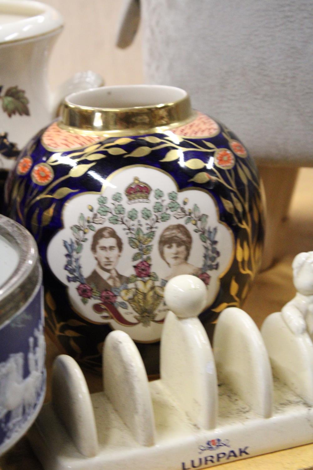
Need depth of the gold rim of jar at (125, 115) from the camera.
~0.508 metres.

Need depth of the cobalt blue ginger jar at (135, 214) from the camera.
~0.489 metres.

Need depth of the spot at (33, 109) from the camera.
~0.627 metres.

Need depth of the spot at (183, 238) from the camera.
~0.497 metres.

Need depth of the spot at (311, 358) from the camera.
~0.493 metres.

